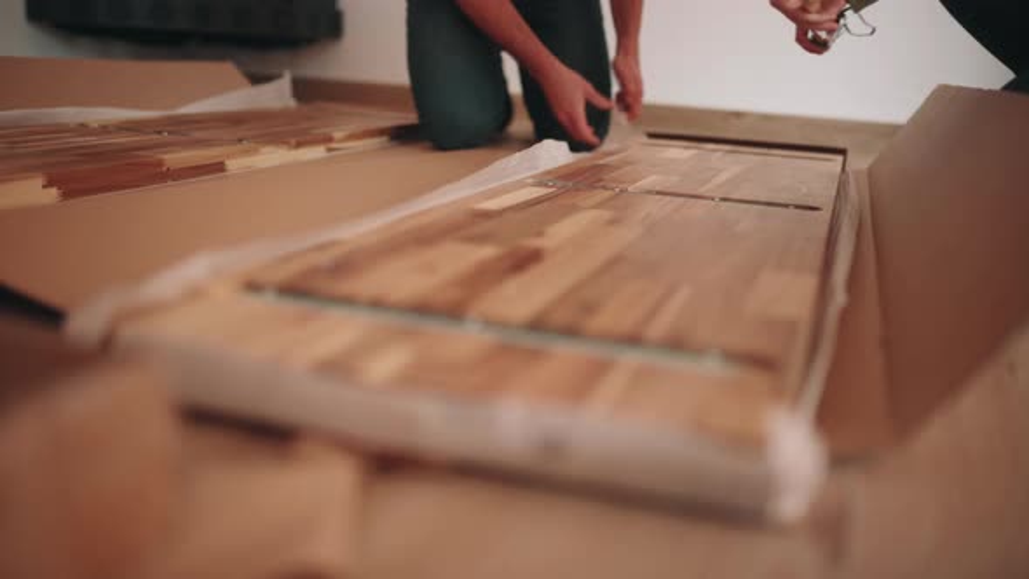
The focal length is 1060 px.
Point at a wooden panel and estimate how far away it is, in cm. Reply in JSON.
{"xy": [597, 262], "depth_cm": 91.2}
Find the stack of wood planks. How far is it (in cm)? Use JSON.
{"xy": [551, 302], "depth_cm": 81.1}
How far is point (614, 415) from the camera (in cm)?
67.4
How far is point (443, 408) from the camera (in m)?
0.690
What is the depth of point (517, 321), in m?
0.776
